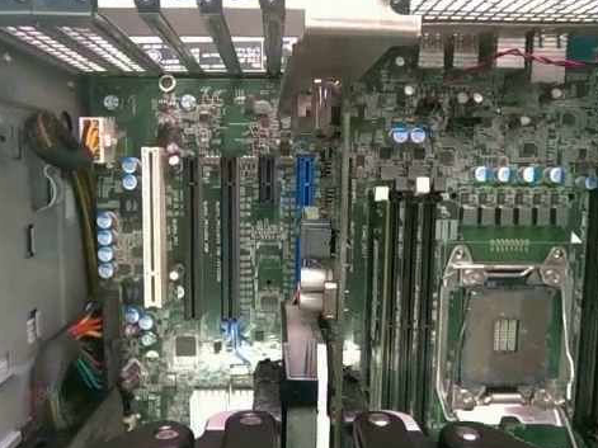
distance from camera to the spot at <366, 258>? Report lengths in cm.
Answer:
28.0 centimeters.
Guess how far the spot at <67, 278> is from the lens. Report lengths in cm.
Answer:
25.1 centimeters.
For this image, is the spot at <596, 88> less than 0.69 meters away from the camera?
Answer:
Yes.
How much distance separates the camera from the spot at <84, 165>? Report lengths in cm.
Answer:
22.2 centimeters.
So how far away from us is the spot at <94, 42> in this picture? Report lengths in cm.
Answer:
19.4 centimeters.
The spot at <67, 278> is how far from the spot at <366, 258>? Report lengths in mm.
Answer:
159 millimeters.
